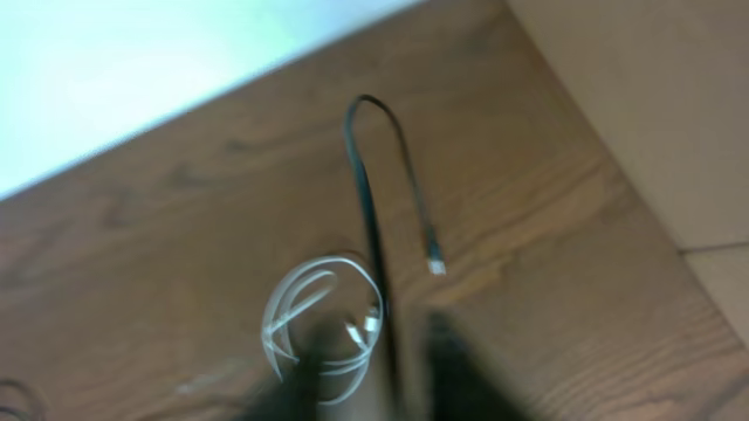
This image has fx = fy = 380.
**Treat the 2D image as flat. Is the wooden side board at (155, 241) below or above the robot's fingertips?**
Above.

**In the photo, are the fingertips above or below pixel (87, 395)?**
Above.

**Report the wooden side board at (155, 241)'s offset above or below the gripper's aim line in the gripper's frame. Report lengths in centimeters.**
Down 14.8 cm.

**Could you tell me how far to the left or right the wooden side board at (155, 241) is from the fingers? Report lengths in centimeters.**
Left 25.6 cm.

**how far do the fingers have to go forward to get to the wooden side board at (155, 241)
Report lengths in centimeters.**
31.5 cm.

